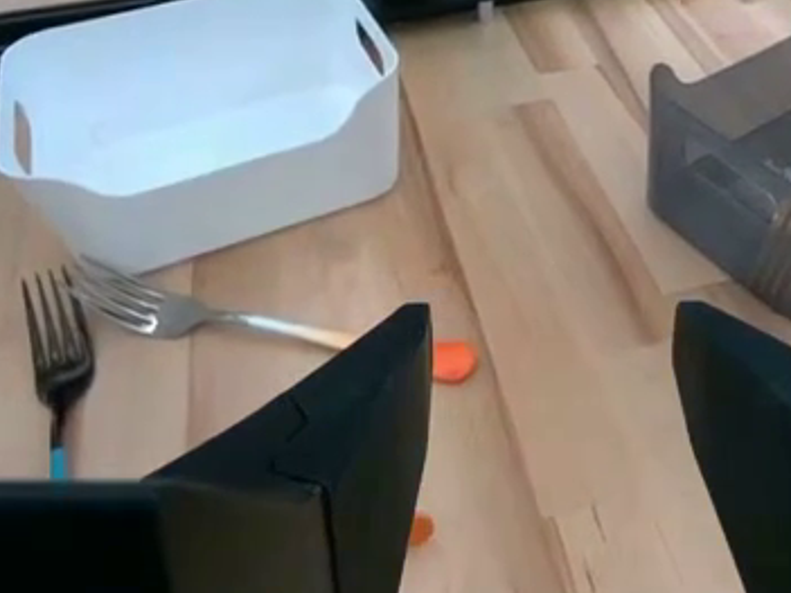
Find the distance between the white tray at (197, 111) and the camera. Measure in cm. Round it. approx. 47 cm
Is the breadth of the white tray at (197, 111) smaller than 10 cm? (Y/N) N
